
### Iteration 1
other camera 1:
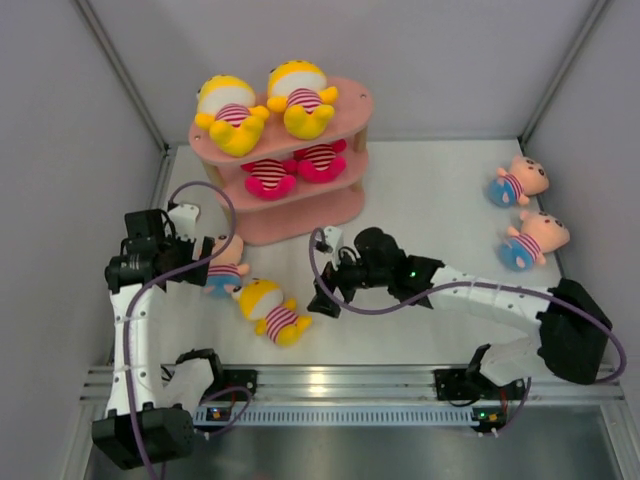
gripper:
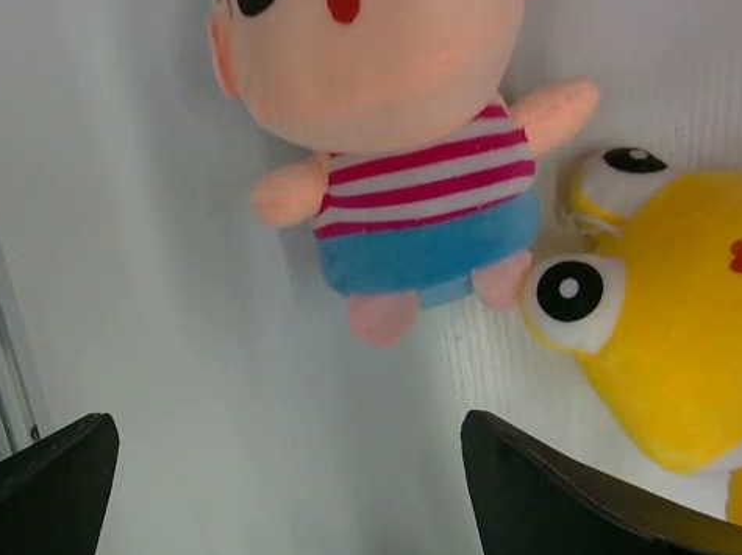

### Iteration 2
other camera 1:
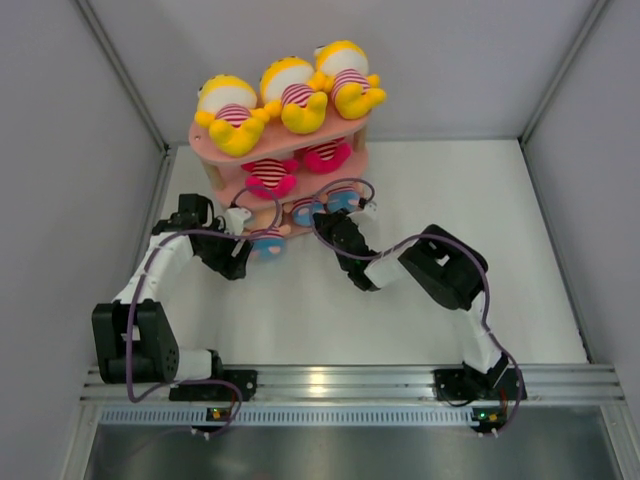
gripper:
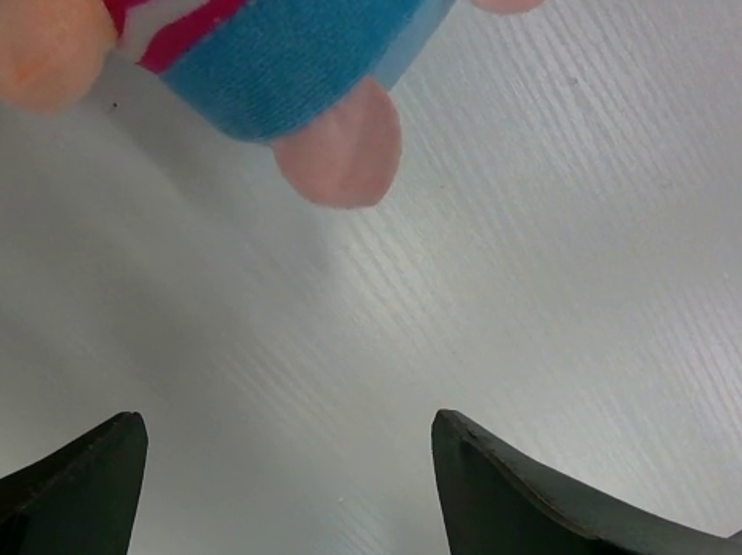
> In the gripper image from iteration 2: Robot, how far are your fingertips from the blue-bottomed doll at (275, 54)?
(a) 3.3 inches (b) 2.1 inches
(a) 3.3 inches
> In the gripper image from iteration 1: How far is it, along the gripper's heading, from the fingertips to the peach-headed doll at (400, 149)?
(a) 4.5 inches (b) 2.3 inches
(a) 4.5 inches
